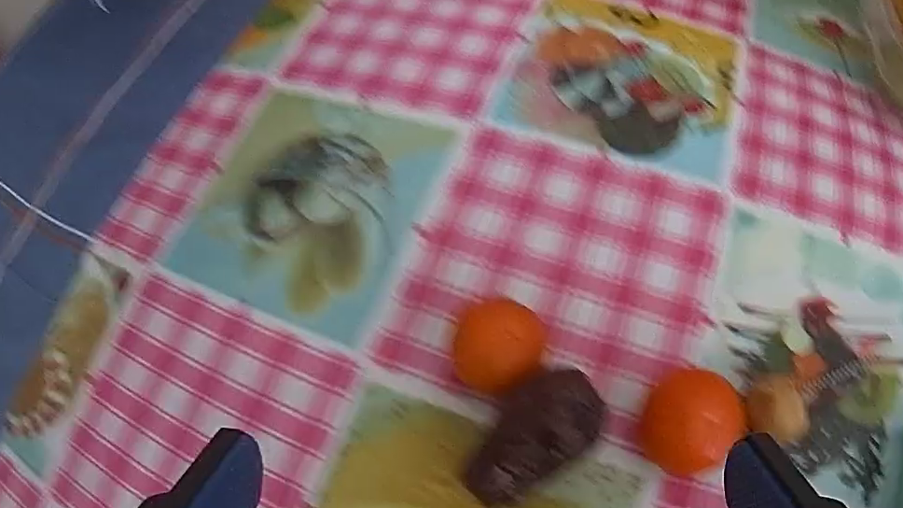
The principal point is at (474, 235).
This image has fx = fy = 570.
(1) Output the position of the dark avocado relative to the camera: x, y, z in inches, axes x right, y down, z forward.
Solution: (0.6, 2.1, 7.0)
